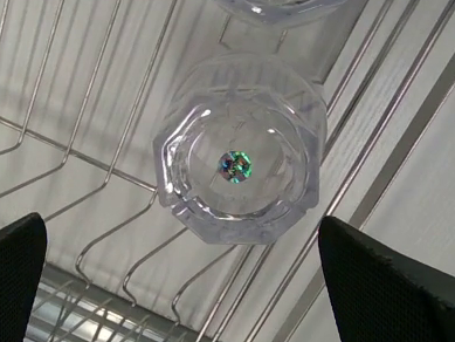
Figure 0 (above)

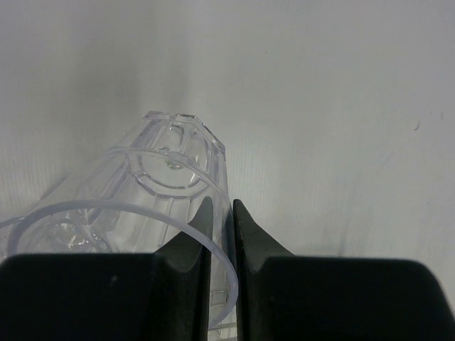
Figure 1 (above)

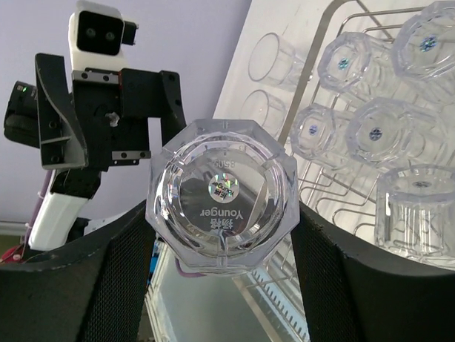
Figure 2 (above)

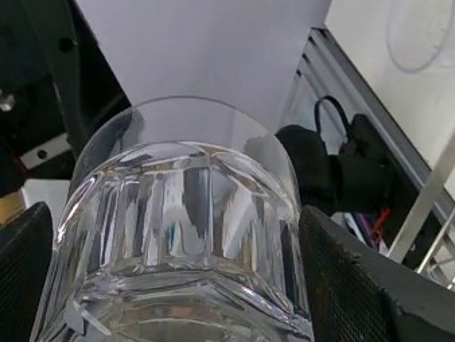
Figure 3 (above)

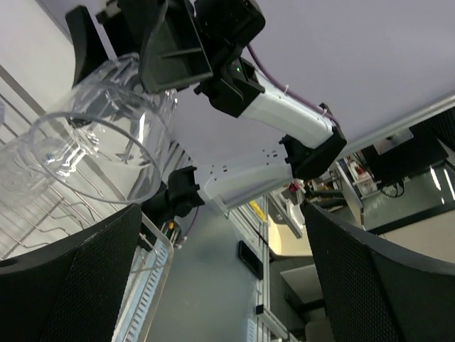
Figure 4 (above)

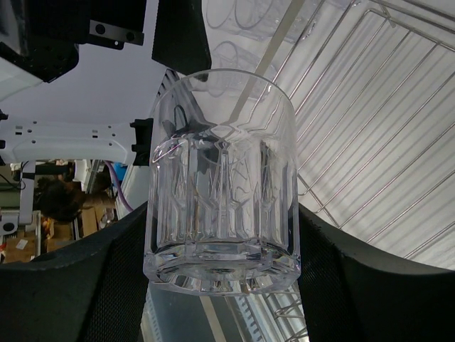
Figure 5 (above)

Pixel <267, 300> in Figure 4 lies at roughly 95 cm from the camera.
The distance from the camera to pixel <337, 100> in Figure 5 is 35 cm.
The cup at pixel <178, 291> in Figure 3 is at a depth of 11 cm.
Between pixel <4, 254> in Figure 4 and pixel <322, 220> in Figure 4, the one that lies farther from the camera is pixel <4, 254> in Figure 4.
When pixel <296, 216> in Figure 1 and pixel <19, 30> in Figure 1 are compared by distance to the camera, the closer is pixel <19, 30> in Figure 1.
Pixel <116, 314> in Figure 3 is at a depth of 11 cm.
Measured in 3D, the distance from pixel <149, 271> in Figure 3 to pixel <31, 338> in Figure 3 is 3 cm.
